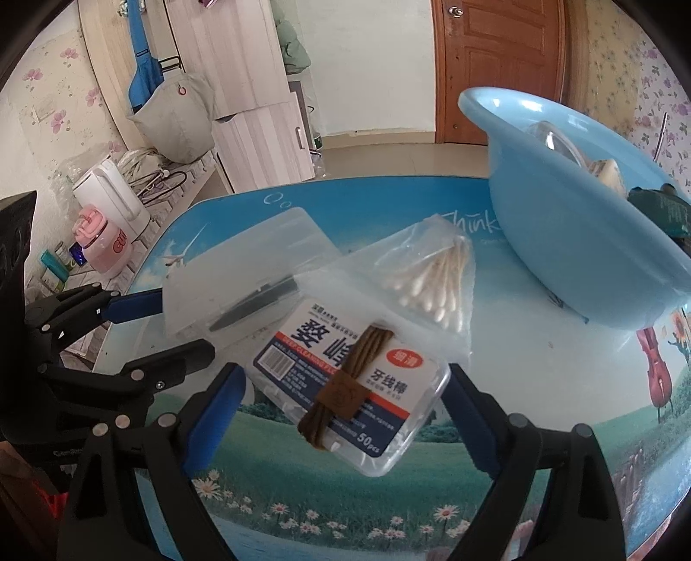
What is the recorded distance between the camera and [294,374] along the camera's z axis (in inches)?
3.92

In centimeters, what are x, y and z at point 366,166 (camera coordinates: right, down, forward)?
(12.7, -65.2, 127.0)

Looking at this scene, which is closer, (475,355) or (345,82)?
(475,355)

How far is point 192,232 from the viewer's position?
232 millimetres

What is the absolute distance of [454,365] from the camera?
98mm

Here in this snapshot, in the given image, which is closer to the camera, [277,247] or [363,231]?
[277,247]

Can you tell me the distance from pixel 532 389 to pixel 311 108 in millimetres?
1531

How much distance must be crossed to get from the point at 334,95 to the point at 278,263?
1491 millimetres

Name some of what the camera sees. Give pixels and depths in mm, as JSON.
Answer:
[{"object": "counter", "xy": [539, 388], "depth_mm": 103}]

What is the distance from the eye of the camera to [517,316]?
0.427ft

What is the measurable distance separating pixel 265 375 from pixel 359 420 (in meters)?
0.04

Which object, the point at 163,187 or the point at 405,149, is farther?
the point at 405,149

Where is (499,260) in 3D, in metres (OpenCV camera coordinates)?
(0.106, -0.021, 0.156)

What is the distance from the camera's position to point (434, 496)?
3.33 inches

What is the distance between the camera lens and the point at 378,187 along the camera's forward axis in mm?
224

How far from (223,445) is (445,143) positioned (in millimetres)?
1753

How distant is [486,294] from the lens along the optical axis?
0.14 m

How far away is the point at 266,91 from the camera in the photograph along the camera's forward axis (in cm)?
61.5
